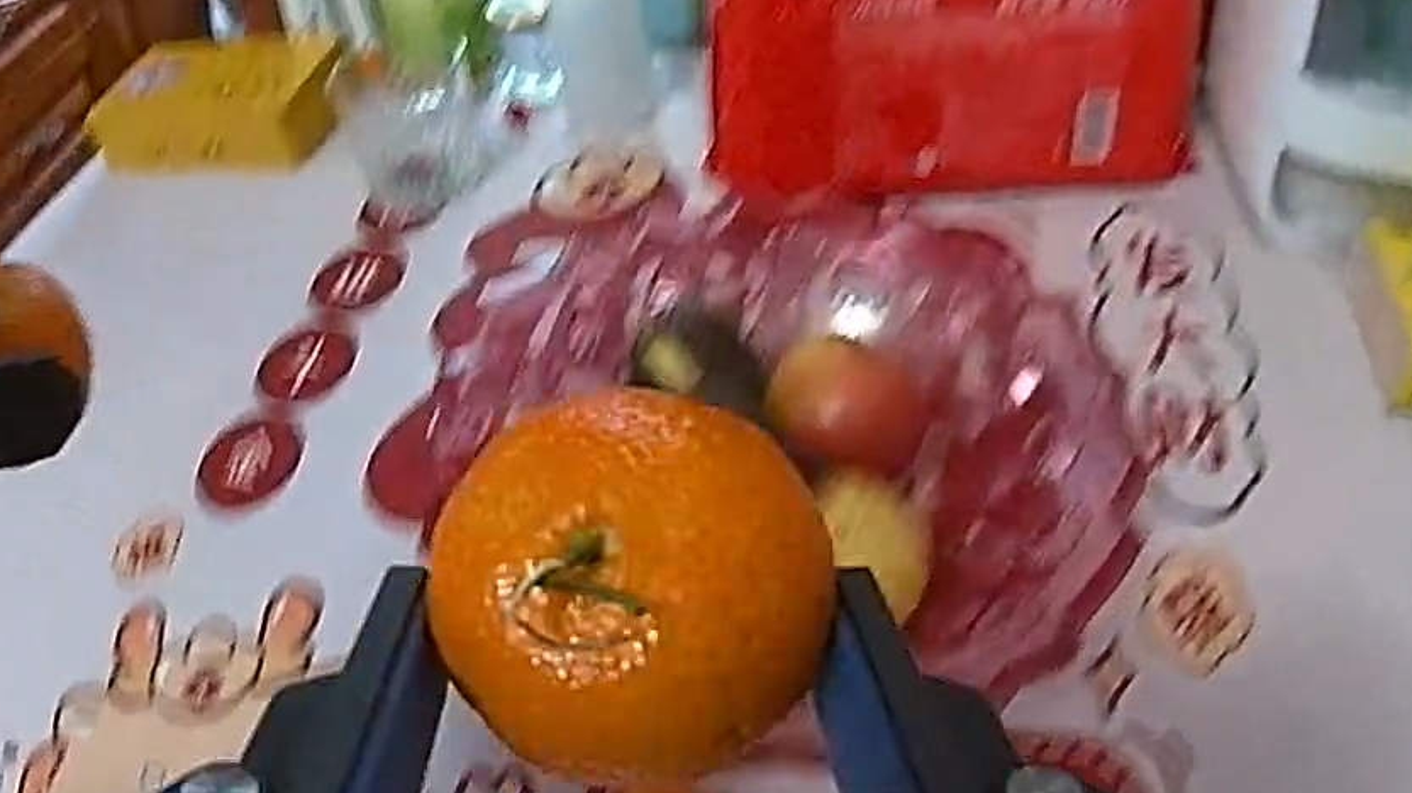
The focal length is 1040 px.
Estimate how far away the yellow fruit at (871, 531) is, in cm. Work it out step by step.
True size ≈ 5.2 cm
Edge pixels: (819, 483), (925, 580)
Size in the image = √((925 − 819)² + (580 − 483)²) = 144 px
Distance = focal length × true size ÷ size in the image = 1040 × 5.2 ÷ 144 = 37.6 cm
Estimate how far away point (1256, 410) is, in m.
0.436
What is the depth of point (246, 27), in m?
0.784
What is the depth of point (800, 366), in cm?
41.5
